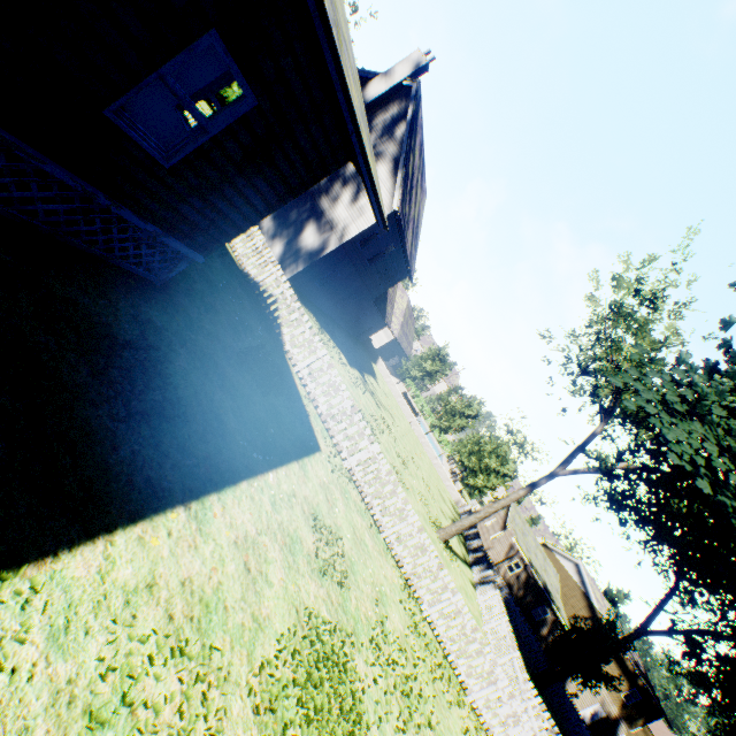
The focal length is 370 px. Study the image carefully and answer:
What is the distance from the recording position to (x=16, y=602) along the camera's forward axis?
9.36 ft

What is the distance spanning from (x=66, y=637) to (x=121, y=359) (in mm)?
3450

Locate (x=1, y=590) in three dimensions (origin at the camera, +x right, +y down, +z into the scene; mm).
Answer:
(-2772, 1684, 2785)

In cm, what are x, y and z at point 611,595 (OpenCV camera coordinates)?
(3825, 3572, 5788)

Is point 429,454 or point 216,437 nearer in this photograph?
point 216,437

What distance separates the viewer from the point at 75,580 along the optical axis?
129 inches

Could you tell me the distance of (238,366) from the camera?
8.73 m

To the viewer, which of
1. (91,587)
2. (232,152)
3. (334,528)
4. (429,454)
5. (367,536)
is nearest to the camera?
(91,587)

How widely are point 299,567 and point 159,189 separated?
6.58 meters

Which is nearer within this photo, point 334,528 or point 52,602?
point 52,602

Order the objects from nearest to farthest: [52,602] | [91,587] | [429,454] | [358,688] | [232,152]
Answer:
[52,602], [91,587], [232,152], [358,688], [429,454]

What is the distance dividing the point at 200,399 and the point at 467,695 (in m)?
11.4

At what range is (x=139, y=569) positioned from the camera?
3877mm

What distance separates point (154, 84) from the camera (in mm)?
7801

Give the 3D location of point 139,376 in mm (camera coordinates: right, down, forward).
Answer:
(-3390, 128, 5465)

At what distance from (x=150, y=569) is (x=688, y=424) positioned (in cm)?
1742

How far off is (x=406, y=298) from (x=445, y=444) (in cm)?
3230

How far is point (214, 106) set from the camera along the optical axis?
24.9 feet

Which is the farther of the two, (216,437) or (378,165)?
(378,165)

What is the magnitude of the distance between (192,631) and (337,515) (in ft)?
17.7

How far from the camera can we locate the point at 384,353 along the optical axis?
170 feet

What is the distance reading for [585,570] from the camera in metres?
45.0

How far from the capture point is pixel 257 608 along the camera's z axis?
200 inches
